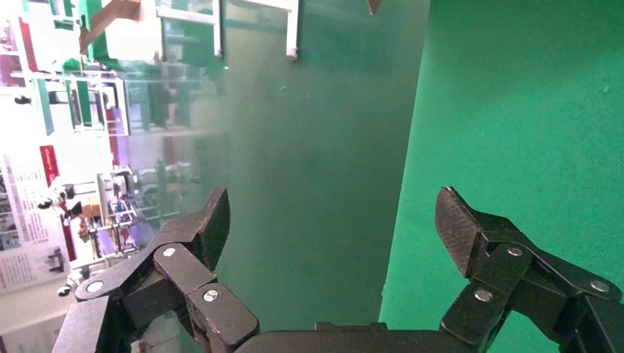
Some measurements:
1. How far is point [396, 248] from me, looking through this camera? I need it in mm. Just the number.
379
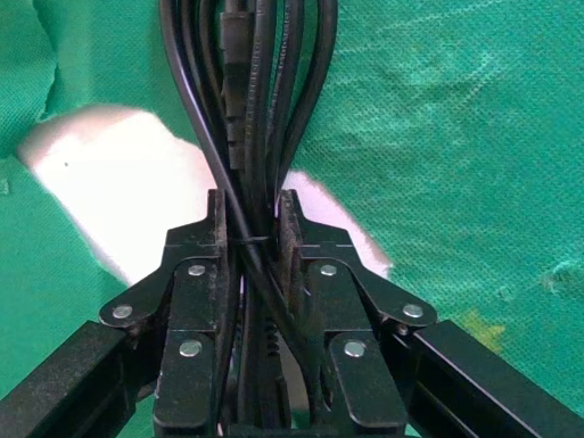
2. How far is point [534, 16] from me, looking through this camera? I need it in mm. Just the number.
158
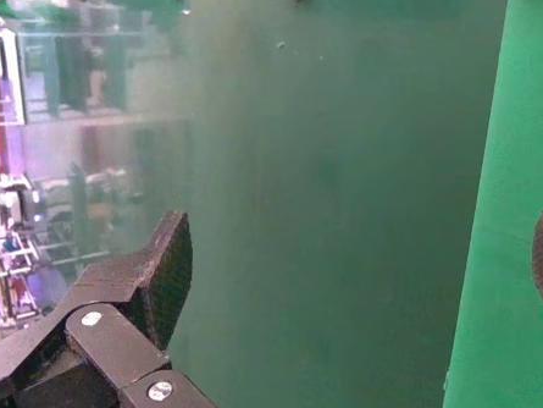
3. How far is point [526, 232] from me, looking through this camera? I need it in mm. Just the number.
316
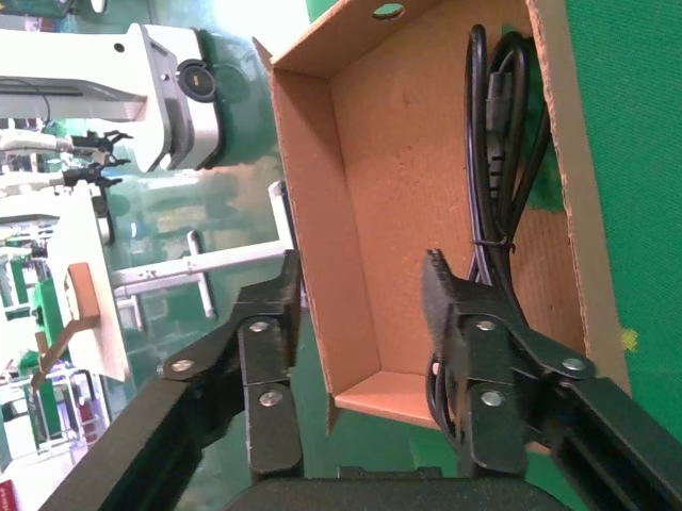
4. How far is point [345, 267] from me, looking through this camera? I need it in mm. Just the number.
344
